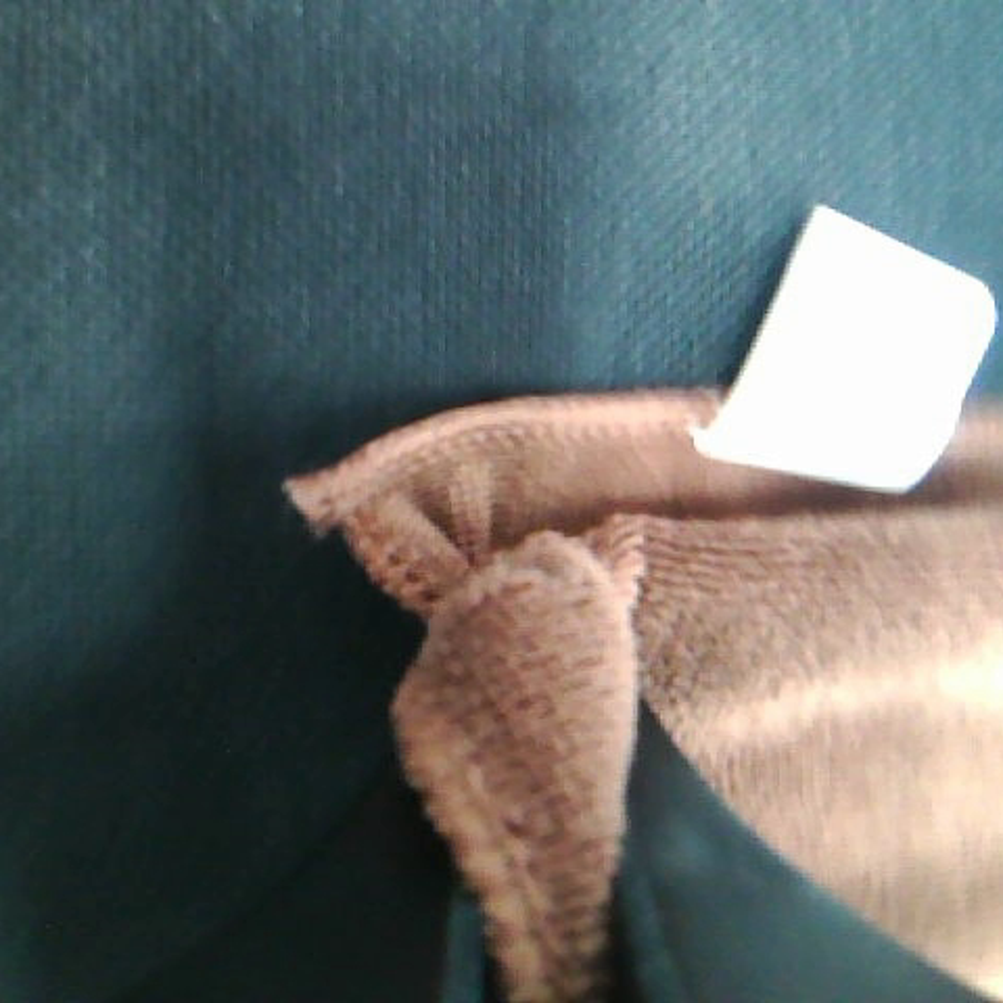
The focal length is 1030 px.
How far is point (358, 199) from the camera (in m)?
0.11
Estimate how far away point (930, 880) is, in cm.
14.2
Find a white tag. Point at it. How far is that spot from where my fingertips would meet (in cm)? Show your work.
Where the fingertips would meet: at (526, 726), depth ≈ 12.1 cm
White tag: at (849, 391), depth ≈ 13.1 cm
Forward = object depth - fingertip depth = 13.1 - 12.1 = 1.0 cm
Right of the fingertips ≈ 4.1 cm
Down from the fingertips ≈ -4.0 cm
Distance = √(forward² + right² + down²) = √(1.0² + 4.1² + (-4.0)²) = 5.8 cm
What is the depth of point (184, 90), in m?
0.10
